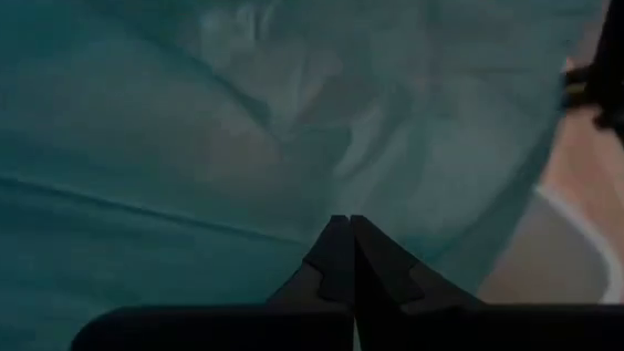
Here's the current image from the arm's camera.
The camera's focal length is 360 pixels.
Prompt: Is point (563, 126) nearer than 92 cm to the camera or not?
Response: Yes.

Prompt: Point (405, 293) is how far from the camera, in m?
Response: 0.062 m.

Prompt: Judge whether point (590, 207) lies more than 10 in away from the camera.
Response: Yes.

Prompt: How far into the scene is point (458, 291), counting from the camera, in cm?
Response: 6.3 cm.

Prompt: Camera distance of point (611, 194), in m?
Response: 0.446 m.

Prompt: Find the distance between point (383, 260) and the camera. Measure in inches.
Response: 3.0 in.

